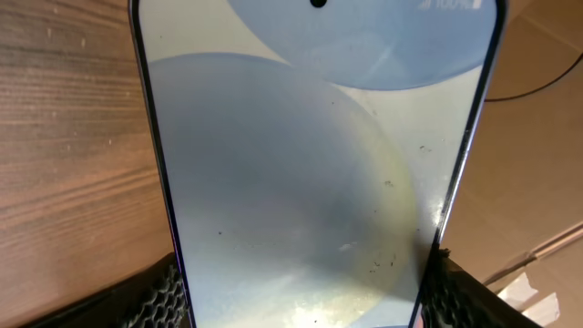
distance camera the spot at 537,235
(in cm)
That's 71.6 cm.
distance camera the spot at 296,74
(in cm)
That's 6.5 cm.
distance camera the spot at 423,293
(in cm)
That's 9.4 cm.
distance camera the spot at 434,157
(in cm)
That's 7.2 cm.
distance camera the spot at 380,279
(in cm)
That's 8.9 cm.
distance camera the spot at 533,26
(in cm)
That's 66.6 cm.
